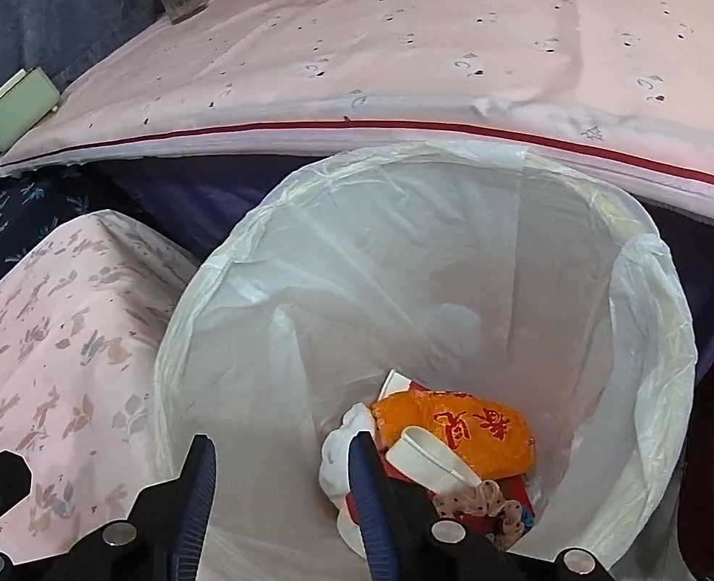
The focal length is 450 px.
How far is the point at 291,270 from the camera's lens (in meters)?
0.285

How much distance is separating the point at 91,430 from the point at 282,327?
13.9 cm

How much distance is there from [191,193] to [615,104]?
2.248ft

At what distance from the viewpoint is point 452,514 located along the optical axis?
0.246 m

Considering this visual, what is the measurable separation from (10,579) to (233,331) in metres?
0.210

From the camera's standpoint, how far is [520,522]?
0.813ft

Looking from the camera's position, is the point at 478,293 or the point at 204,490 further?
the point at 478,293

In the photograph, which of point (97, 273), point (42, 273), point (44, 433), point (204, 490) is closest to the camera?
point (204, 490)

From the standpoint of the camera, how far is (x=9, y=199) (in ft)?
2.341

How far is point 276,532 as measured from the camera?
0.660 ft

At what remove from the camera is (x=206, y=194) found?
0.724 meters

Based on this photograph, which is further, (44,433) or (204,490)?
(44,433)

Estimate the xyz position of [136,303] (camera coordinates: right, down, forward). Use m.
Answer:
(-0.161, 0.007, 0.301)

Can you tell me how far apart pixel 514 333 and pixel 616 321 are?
0.494 feet

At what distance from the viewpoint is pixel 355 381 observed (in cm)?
37.1

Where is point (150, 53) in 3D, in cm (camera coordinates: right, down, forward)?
(-37.0, -47.1, 70.9)

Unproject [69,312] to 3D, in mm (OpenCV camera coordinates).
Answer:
(-214, 13, 287)

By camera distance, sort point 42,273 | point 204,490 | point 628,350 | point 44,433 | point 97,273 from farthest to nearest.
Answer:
point 42,273
point 97,273
point 44,433
point 628,350
point 204,490

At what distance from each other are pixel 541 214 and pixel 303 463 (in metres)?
0.231

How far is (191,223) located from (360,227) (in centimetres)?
59.8

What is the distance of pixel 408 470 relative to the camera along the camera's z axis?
25.5cm

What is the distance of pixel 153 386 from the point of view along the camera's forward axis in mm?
197

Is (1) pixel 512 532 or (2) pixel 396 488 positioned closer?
(2) pixel 396 488
